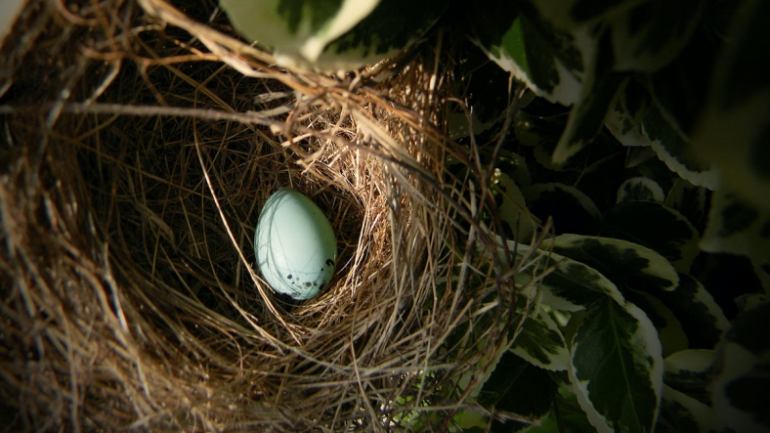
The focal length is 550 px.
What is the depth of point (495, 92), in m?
0.126
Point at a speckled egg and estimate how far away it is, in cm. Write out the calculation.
Location: (294, 245)
Edge pixels: (282, 190), (306, 298)
Apparent span = sqrt((306 - 282)^2 + (298 - 190)^2) = 111 px
Real span: about 2.9 cm
Distance from the camera = focal length * real span / apparent span = 550 * 2.9 / 111 = 14.4 cm
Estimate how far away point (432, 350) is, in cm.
11.0
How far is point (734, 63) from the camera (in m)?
0.063
